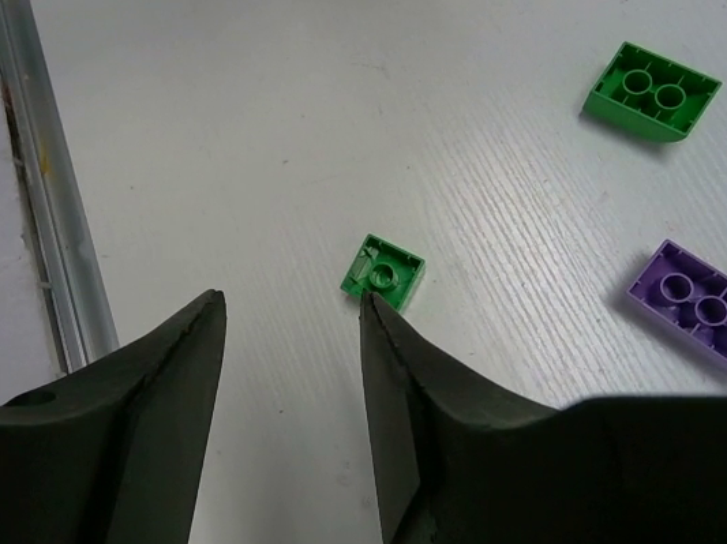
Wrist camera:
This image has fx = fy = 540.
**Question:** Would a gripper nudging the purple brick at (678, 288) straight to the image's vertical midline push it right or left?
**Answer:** Left.

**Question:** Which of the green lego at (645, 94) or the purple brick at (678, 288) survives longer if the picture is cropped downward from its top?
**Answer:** The purple brick.

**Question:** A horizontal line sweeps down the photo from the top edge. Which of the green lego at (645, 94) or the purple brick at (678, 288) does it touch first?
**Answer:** The green lego.

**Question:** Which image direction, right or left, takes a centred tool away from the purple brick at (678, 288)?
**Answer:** Left.

